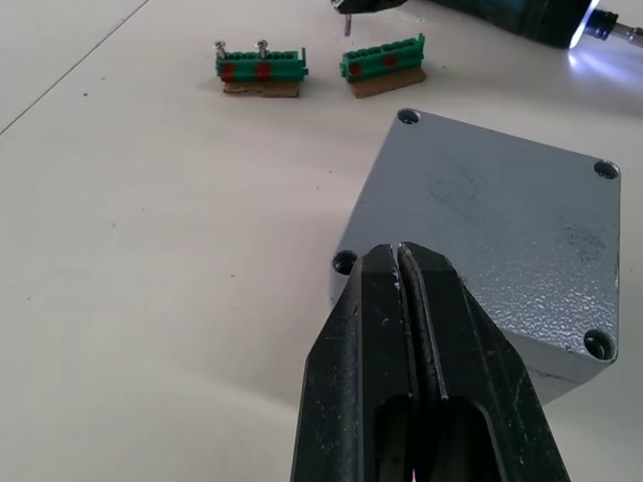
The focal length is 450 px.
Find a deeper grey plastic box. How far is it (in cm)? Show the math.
Pixel: (520, 212)
Endpoints: (364, 186), (617, 301)
Size in the image = sqrt((617 - 364)^2 + (301 - 186)^2) = 278 px
True size: about 7.7 cm
Depth = focal length * true size / size in the image = 450 * 7.7 / 278 = 12.5 cm
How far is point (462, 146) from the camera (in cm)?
15.0
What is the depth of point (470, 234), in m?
0.13
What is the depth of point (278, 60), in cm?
23.9
